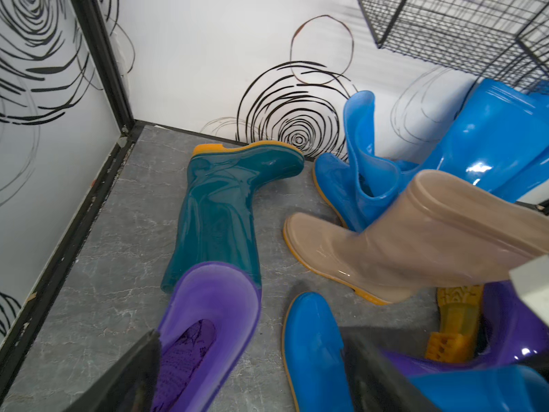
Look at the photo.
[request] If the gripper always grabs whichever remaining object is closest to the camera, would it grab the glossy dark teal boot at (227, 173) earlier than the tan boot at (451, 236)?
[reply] no
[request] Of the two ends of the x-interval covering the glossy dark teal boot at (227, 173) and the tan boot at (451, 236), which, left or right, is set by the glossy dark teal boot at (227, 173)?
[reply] left
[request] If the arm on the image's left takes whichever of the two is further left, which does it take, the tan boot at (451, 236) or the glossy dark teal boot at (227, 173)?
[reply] the glossy dark teal boot
